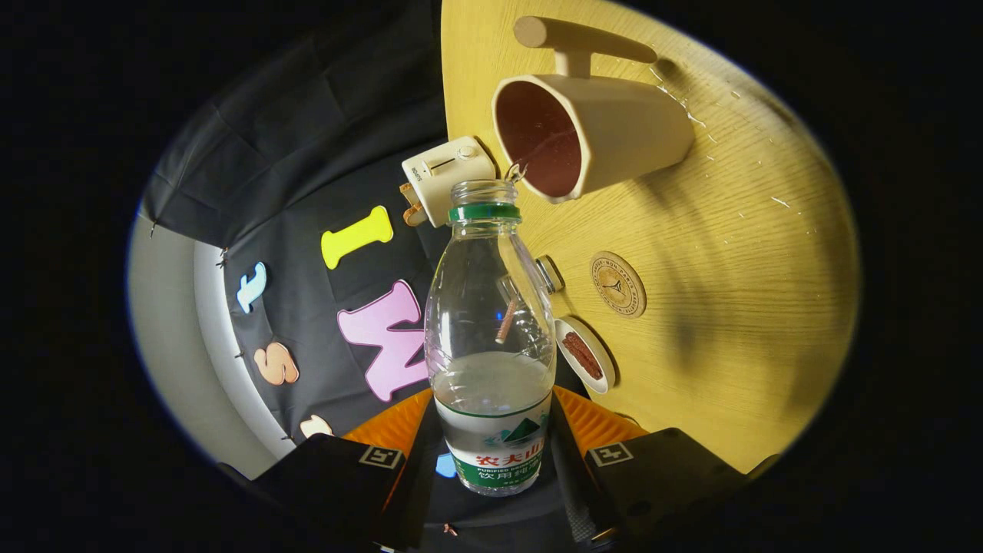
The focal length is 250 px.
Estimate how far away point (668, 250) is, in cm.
19.1
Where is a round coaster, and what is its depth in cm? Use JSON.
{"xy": [617, 283], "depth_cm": 29.6}
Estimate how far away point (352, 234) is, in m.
0.751
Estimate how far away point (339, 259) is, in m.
0.735
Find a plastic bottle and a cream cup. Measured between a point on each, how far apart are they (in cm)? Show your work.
Plastic bottle: pixel (491, 338), depth ≈ 9.9 cm
Cream cup: pixel (607, 130), depth ≈ 7.4 cm
Gap across the image ≈ 10.4 cm
Depth gap = 9.9 − 7.4 = 2.5 cm
Total distance = √(gap across the image² + depth gap²) = √(10.4² + 2.5²) = 10.7 cm
